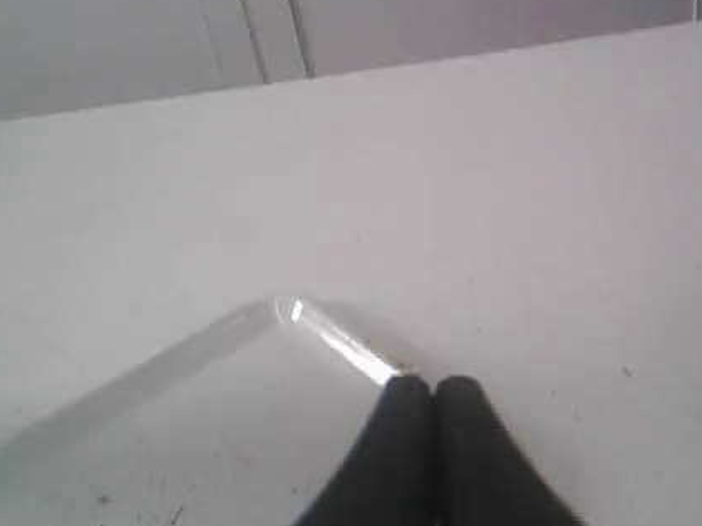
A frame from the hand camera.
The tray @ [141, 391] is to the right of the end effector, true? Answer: no
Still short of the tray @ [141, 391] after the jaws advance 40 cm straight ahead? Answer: no
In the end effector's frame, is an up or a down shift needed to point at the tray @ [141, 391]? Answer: down
